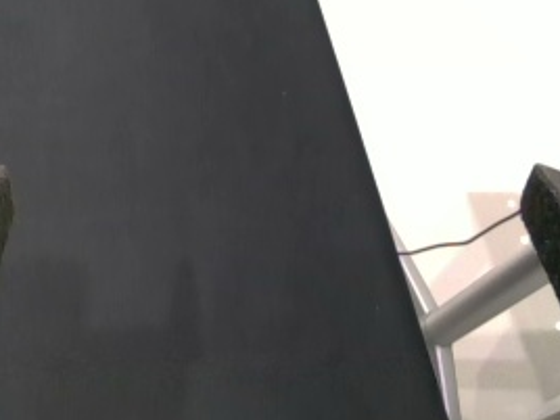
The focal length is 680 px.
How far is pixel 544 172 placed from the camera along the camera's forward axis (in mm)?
125

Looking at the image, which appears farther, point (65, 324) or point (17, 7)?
point (17, 7)

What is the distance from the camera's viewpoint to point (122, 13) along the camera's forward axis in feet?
1.623

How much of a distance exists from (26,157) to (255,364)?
18.9cm

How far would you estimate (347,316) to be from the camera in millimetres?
430

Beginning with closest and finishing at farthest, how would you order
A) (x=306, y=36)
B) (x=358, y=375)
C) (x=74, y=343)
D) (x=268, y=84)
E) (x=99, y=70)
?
(x=74, y=343) < (x=358, y=375) < (x=99, y=70) < (x=268, y=84) < (x=306, y=36)

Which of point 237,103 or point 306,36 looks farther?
point 306,36

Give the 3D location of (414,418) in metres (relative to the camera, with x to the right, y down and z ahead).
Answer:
(0.078, 0.124, 0.410)

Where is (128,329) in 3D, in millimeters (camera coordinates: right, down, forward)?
(-87, 68, 378)

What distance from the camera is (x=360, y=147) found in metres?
0.504

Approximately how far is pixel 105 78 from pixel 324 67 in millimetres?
172

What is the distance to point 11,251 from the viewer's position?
37.7 centimetres

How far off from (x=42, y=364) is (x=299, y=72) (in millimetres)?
291

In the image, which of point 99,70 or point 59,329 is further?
point 99,70

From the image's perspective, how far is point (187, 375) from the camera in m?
0.376

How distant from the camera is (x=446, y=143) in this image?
163.2cm

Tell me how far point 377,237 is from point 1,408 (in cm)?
26.1

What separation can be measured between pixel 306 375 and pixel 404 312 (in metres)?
0.084

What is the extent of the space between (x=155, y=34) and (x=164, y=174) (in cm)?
12.2

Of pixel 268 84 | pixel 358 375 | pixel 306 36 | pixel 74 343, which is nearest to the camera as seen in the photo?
pixel 74 343

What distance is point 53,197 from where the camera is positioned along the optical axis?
0.402 metres

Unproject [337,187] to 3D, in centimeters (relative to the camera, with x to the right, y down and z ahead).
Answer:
(3.8, -1.6, 47.8)

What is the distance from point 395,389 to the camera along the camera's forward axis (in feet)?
1.363
